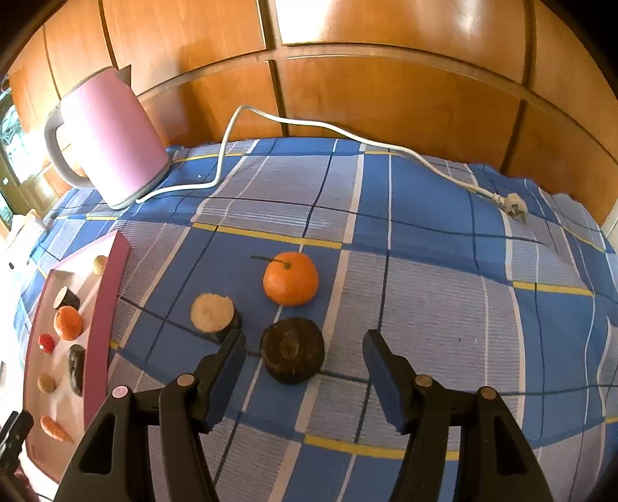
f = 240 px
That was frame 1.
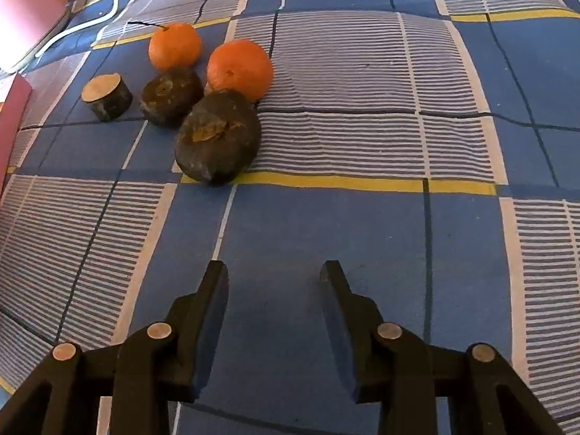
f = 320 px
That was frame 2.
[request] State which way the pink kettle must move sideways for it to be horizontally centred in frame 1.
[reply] Right.
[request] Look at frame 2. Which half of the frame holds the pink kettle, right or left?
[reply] Left.
